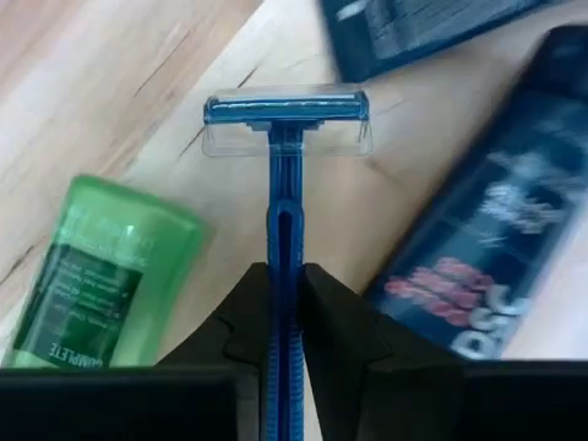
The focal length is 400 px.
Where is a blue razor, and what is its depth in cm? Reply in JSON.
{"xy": [293, 114], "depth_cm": 9.4}
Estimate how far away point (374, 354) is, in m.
0.06
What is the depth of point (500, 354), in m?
0.11
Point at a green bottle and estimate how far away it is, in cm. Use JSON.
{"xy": [126, 238], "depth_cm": 9.7}
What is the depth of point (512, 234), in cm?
10.7
